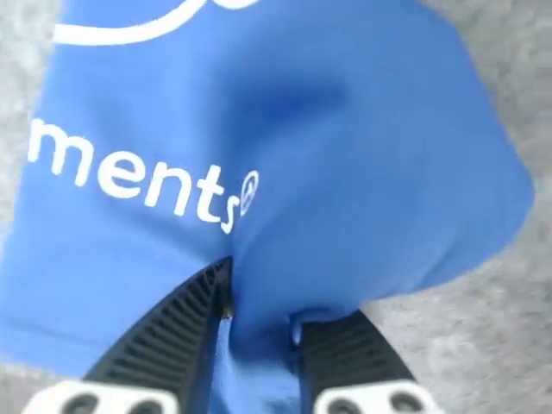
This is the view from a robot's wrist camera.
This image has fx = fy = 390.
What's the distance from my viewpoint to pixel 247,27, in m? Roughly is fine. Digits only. 0.11
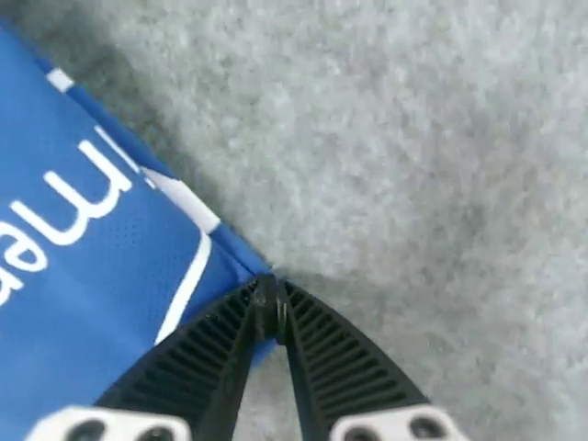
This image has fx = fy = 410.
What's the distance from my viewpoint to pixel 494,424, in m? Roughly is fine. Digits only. 0.15
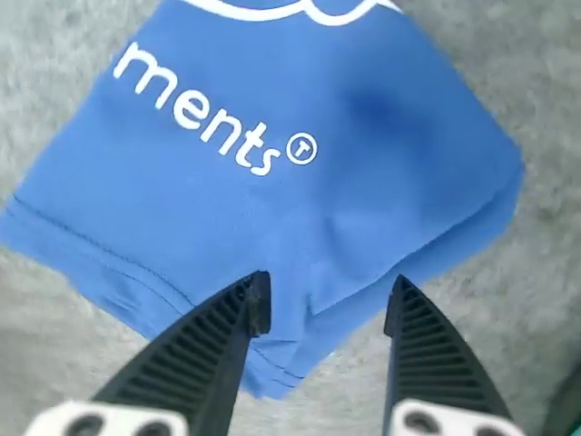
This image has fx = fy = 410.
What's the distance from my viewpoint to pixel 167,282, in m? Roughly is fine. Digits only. 0.20
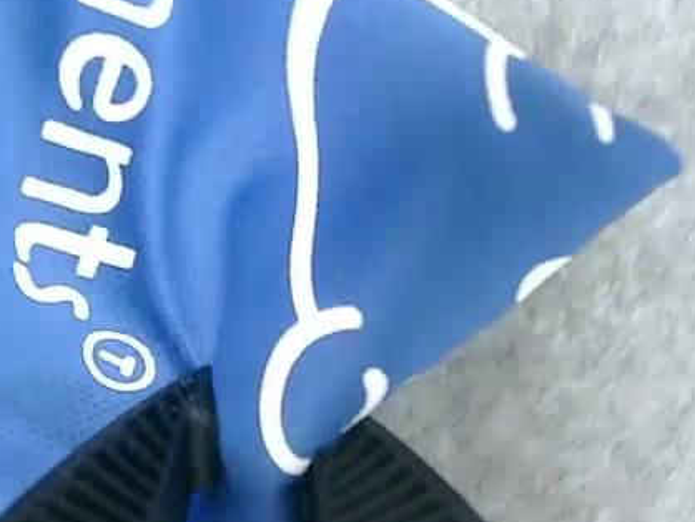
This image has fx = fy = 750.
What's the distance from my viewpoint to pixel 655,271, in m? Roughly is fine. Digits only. 0.19
